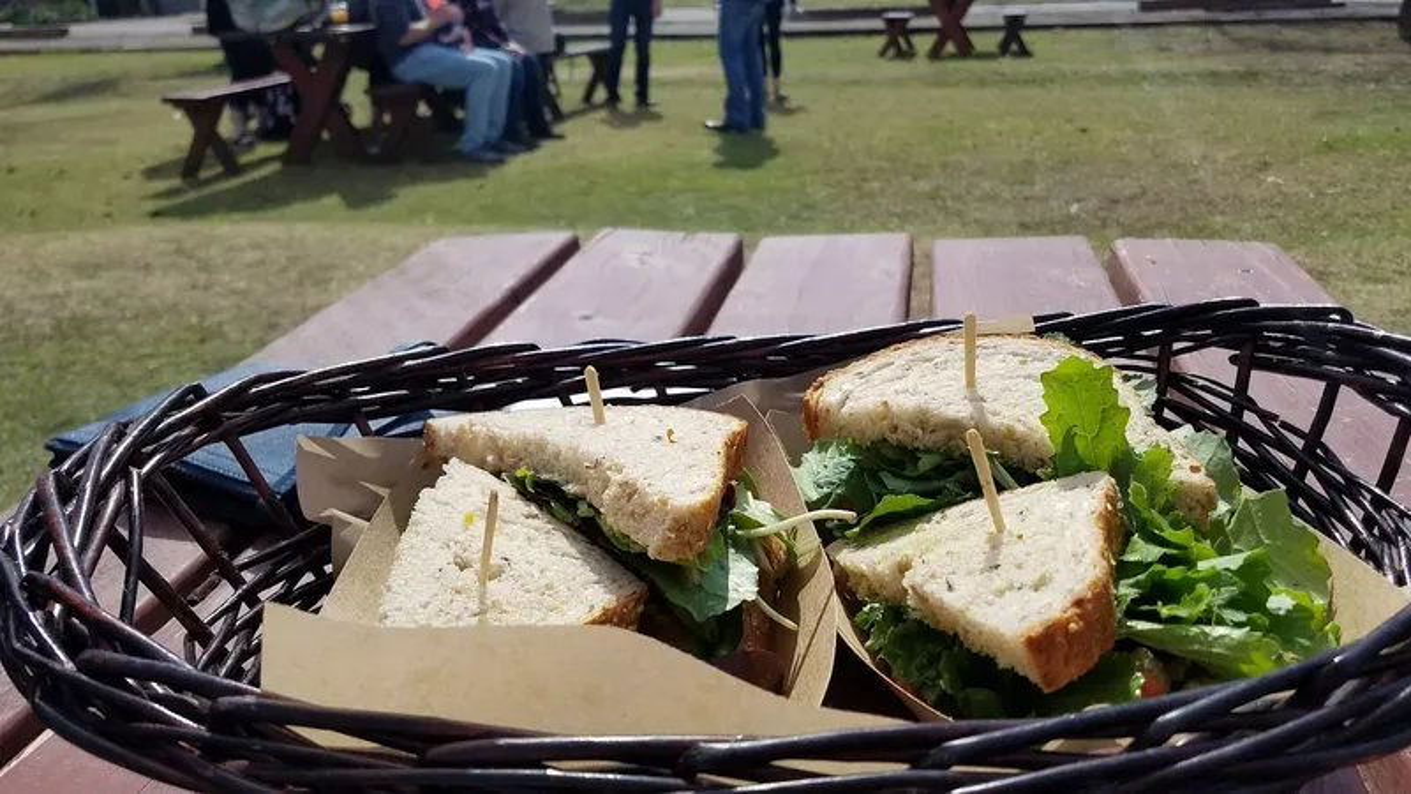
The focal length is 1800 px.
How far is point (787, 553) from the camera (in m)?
0.652
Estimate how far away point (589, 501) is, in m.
0.660
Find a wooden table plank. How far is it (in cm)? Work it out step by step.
Location: (431, 299)
Endpoints: (254, 359), (575, 242)
Size in pixels = √((575 − 254)² + (359 − 242)²) = 342 px
Actual size ≈ 20.1 cm
Depth = focal length × actual size / size in pixels = 1800 × 20.1 / 342 = 105.8 cm
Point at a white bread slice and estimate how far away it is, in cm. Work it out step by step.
Location: (999, 413)
Endpoints: (819, 378), (1214, 484)
Size in pixels = √((1214 − 819)² + (484 − 378)²) = 409 px
Actual size ≈ 15.3 cm
Depth = focal length × actual size / size in pixels = 1800 × 15.3 / 409 = 67.3 cm
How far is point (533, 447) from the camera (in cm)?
67.9
